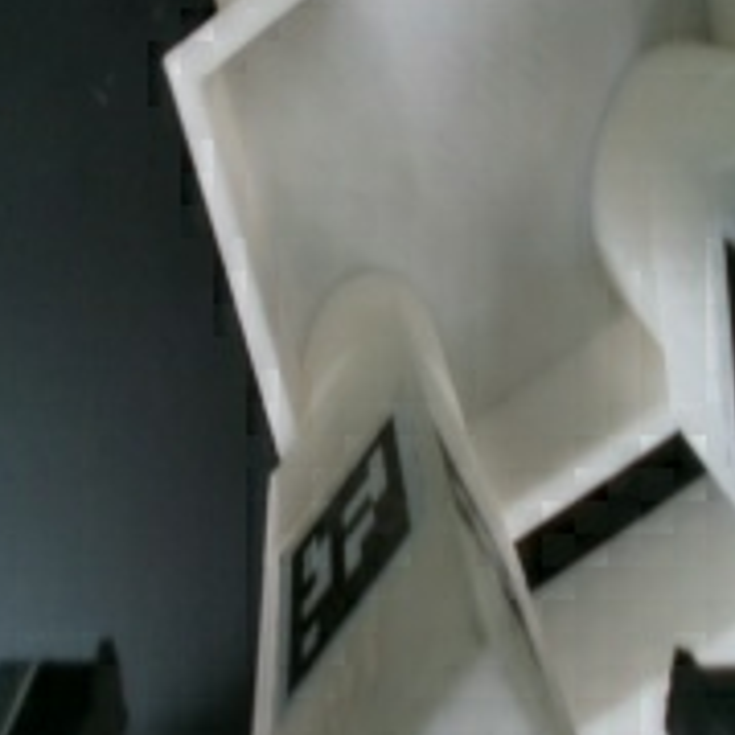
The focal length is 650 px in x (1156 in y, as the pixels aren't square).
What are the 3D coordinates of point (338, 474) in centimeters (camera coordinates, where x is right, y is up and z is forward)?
(-0.4, -0.9, 10.1)

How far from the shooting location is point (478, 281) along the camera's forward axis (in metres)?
0.145

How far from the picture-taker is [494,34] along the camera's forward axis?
0.135 meters

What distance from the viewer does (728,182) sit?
9.6 centimetres

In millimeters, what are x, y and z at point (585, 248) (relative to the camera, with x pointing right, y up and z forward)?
(48, 15, 145)

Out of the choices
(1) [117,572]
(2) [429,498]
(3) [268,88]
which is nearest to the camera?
(2) [429,498]

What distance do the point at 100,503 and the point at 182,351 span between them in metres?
0.029

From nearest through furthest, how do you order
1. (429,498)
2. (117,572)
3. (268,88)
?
(429,498), (268,88), (117,572)

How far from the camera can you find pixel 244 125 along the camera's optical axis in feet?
0.439

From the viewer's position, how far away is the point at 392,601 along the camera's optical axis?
0.074 meters

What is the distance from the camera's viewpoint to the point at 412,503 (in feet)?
0.269

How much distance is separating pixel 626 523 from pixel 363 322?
76mm

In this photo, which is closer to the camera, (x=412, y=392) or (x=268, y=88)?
(x=412, y=392)

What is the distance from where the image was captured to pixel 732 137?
101mm

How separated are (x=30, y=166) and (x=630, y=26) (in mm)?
126

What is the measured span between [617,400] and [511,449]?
22 mm

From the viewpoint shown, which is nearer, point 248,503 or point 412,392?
point 412,392

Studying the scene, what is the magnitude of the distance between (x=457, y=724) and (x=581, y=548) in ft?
0.363

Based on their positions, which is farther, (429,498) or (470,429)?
(470,429)

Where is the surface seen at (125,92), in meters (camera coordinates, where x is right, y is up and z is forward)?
(-0.050, 0.032, 0.132)

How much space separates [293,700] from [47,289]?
91 millimetres

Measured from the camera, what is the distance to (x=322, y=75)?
0.437ft

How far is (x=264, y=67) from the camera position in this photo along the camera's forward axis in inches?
5.20
